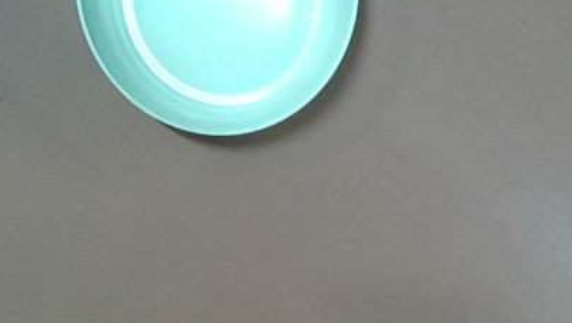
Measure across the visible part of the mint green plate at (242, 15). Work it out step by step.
Physical size ≈ 19.5 cm
Edge pixels: (80, 15), (355, 15)
Apparent size = 355 - 80 = 275 px
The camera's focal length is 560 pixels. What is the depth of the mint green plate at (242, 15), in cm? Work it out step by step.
Depth = focal length * physical size / apparent size = 560 * 19.5 / 275 = 39.7 cm
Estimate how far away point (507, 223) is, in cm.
42.9
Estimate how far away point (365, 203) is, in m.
0.430
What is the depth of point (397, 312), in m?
0.447
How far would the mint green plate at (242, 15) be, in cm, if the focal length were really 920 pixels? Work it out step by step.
Depth = focal length * physical size / apparent size = 920 * 19.5 / 275 = 65.2 cm
